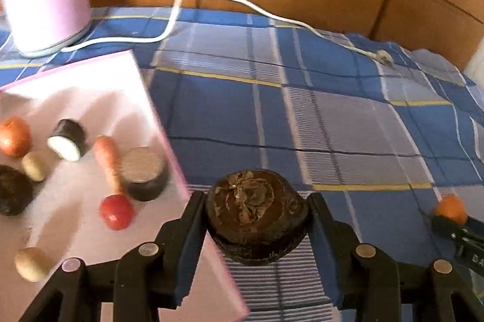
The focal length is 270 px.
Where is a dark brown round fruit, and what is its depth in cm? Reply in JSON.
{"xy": [256, 216], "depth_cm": 9.4}
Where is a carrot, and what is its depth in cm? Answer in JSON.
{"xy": [107, 162], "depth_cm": 19.3}
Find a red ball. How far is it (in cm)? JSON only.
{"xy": [117, 211], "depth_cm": 16.1}
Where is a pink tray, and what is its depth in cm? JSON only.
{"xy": [83, 94], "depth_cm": 26.0}
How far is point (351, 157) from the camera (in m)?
0.283
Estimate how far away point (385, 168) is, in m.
0.281
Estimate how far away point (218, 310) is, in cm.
14.7
